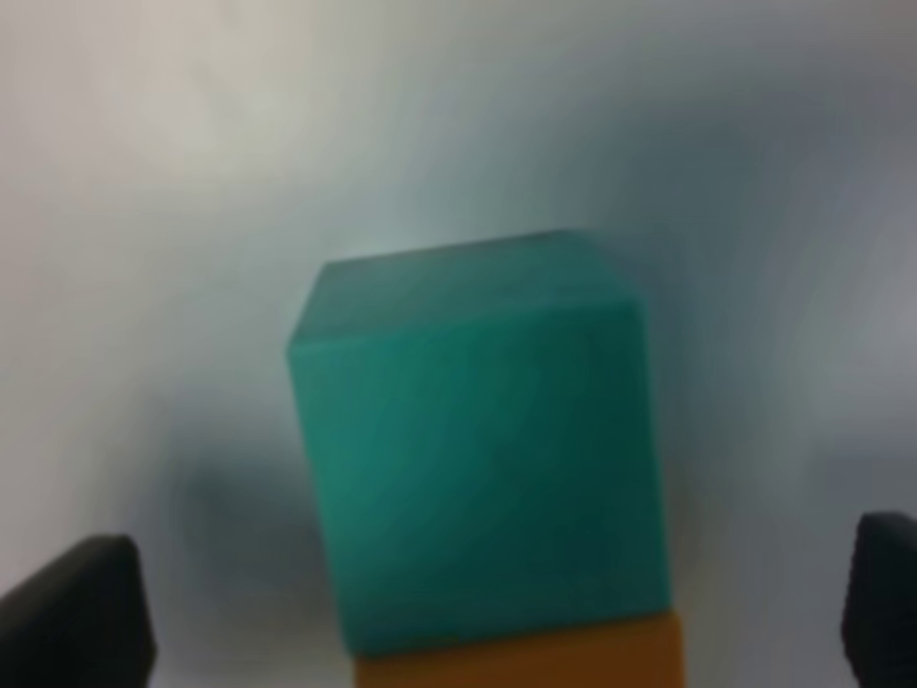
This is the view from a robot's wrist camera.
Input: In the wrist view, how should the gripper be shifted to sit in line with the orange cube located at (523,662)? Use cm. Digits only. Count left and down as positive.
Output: (-0.4, 0.5)
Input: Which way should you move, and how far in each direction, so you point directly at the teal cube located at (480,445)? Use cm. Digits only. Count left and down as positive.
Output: (0.2, -2.3)
